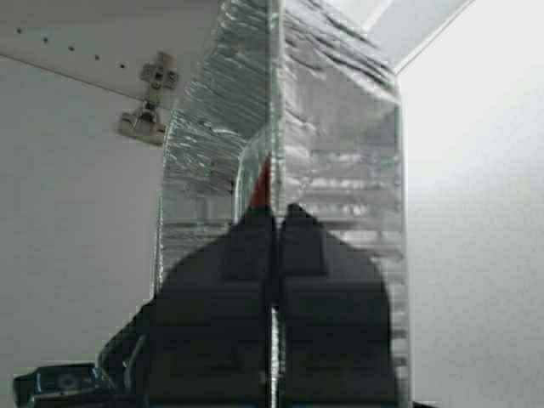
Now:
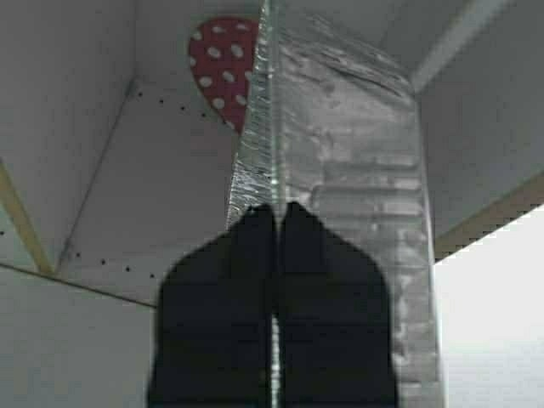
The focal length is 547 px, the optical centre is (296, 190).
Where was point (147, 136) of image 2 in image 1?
out of view
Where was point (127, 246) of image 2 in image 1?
[45, 17]
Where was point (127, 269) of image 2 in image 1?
[46, 41]
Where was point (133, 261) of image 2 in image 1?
[52, 32]
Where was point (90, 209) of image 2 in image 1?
out of view
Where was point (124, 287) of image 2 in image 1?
[42, 58]
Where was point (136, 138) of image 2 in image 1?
out of view
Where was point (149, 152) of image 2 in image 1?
out of view
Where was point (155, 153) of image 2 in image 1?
out of view
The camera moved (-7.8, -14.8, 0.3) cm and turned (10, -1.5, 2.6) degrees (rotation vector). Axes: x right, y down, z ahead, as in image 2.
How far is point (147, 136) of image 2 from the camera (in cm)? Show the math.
Same point in image 1: out of view, so can't triangulate
Depth by eye ≈ 74.7 cm
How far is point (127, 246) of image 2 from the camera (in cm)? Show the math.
Same point in image 1: (45, 17)
Lens distortion: small
Corrected for the turn = (45, 17) rotated by (-10, 1.5, -2.6) degrees = (66, 129)
Parallax in y = 129 - 246 = -117 px
Pixels from centre = 129 - 190 = -61 px
Depth = (focal length × move down - pixels from centre × move ahead) / parallax = (547 × (-14.8) - (-61) × 0.3) / (-117) = (-8095.6 - (-18.3)) / (-117) = -8077.3 / (-117) = 69.0 cm
